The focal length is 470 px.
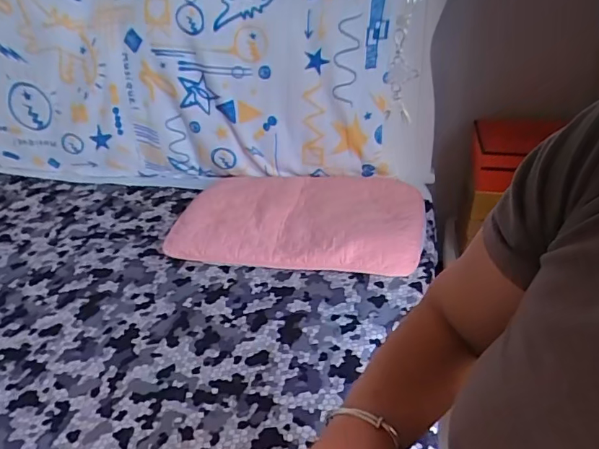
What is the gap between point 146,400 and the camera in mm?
883

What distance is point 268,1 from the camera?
1.37 meters

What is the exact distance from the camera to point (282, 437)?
0.80 metres

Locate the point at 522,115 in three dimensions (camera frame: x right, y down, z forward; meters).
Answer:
(0.686, -0.334, 1.440)

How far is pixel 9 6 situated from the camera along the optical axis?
6.565 ft

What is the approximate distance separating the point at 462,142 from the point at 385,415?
4.784 ft

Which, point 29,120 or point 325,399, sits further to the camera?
point 29,120

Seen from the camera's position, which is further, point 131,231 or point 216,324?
point 131,231

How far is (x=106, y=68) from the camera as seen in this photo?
183.8 centimetres

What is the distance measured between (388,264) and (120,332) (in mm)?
656

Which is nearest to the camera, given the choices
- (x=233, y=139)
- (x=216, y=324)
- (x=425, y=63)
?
(x=216, y=324)

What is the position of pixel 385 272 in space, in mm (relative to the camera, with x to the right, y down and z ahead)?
(214, 119, 1166)

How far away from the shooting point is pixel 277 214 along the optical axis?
1.37 m

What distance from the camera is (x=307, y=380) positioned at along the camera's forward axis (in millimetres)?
896

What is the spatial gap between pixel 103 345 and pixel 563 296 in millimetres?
1012

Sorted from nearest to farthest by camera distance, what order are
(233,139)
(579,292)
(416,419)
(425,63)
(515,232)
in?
(579,292) < (515,232) < (416,419) < (425,63) < (233,139)

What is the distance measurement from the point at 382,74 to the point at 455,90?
0.865ft

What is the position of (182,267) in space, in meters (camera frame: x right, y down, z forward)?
(-0.313, 0.115, 1.261)

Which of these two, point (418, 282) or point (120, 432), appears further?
point (418, 282)

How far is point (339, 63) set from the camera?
4.635ft

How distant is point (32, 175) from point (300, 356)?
174.5 centimetres

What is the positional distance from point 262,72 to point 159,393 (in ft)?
3.50

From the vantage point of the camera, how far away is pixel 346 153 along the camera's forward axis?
1.57 meters
